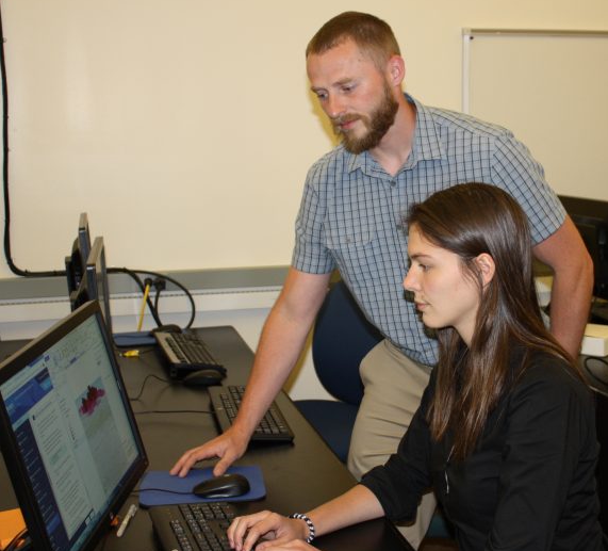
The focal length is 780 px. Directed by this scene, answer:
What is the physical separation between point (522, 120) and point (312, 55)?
1.66 m

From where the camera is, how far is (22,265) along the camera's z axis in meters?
3.02

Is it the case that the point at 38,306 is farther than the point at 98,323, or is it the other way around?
the point at 38,306

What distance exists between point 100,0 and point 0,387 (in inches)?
91.8

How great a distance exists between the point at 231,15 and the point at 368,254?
4.63 ft

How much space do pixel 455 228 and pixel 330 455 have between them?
63cm

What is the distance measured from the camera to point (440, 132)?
2.06 m

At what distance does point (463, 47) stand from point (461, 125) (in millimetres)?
1406

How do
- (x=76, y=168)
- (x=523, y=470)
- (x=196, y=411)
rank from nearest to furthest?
(x=523, y=470) < (x=196, y=411) < (x=76, y=168)

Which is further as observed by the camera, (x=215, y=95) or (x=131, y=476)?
(x=215, y=95)

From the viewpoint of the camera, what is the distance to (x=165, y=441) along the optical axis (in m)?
1.80

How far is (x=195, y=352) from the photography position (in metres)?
2.45

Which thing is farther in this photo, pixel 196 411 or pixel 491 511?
pixel 196 411

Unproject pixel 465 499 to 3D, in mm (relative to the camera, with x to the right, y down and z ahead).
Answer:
(279, 386, 1345)

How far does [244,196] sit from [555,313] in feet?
4.93

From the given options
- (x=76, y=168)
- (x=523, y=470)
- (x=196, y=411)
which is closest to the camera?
(x=523, y=470)

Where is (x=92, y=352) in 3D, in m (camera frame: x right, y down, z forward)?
(-0.36, 0.13, 1.31)

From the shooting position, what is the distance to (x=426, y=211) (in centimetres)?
139

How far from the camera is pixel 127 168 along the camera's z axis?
306 centimetres

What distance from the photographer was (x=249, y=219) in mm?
3217

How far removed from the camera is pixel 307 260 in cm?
213

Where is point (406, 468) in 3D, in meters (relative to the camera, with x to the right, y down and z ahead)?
(0.20, 0.38, 1.52)

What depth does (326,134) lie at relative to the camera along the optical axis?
3.25 meters
